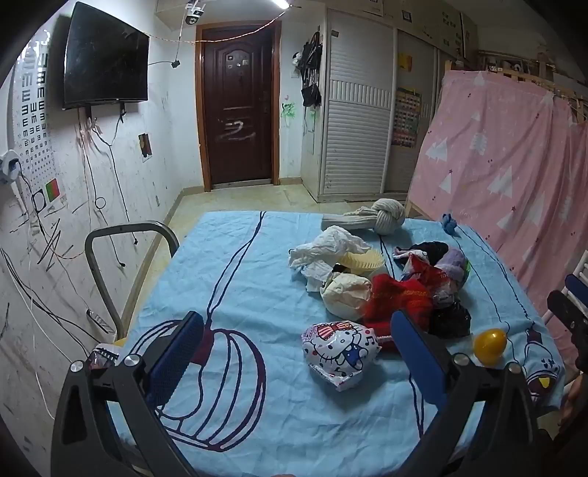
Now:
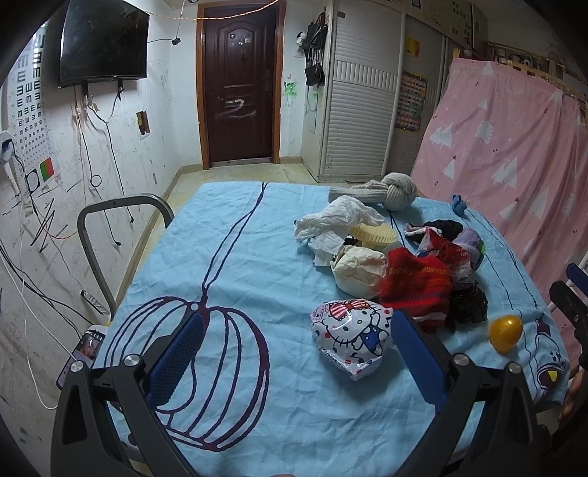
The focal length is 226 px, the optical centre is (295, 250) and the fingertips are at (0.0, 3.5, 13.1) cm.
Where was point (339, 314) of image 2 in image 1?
[325, 335]
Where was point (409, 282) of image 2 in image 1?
[389, 305]
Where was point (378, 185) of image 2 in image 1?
[368, 212]
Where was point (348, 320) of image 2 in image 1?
[333, 340]
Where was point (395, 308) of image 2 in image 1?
[376, 327]
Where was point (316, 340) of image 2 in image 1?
[305, 357]
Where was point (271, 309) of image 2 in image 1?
[267, 330]
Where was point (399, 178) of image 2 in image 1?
[388, 203]
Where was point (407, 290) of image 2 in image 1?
[387, 312]
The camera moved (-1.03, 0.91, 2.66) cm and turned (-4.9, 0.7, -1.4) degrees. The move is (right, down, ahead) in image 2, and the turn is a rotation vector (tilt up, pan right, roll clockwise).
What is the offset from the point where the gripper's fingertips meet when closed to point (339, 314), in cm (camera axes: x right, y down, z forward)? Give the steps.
In image 1: (325, 335)
Lens distortion: small
Corrected for the turn = (325, 335) rotated by (4.9, -0.7, 1.4) degrees = (320, 314)
Disparity in x = 320 - 339 = -19 px
Pixels from centre = 320 - 295 = 25 px
Depth = (focal length × move right - pixels from centre × move ahead) / disparity = (226 × (-1.03) - 25 × 2.66) / (-19) = (-232.78 - 66.5) / (-19) = -299.28 / (-19) = 15.8 cm
Right of the camera ≈ 3.2 cm
Down from the camera ≈ 4.7 cm
From the fingertips = (right, down, depth) - fingertips = (3.2, 4.7, 15.8) - (0.0, 3.5, 13.1) = (3.2, 1.2, 2.7) cm
If I closed now, would that point be between the fingertips? no
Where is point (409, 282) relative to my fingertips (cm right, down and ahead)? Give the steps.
In image 1: (389, 305)
Lens distortion: too large to triangulate
Depth ≈ 16.9 cm
Right of the camera ≈ 9.4 cm
Down from the camera ≈ 2.7 cm
From the fingertips = (right, down, depth) - fingertips = (9.4, 2.7, 16.9) - (0.0, 3.5, 13.1) = (9.4, -0.8, 3.8) cm
If I closed now, would that point be between the fingertips? no
